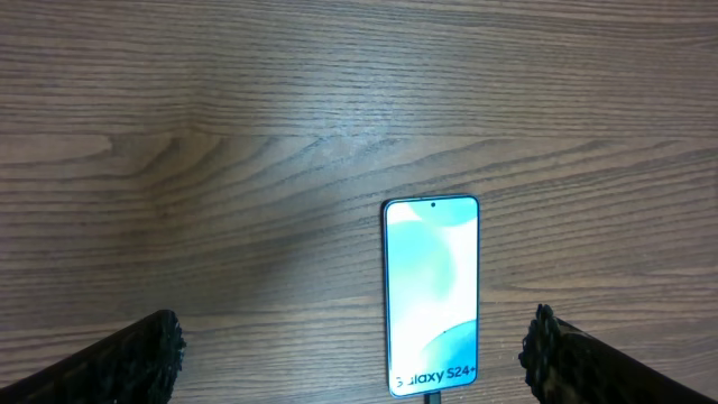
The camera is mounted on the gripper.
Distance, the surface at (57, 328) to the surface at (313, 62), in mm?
Just about 244 mm.
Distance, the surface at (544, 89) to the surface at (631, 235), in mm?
Just about 158 mm.
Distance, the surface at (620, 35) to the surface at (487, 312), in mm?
Just about 252 mm.
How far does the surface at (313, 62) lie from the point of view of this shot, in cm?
Its depth is about 24.7 cm.
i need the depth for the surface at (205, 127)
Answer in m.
Somewhere near 0.238 m.
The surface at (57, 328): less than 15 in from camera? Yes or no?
yes
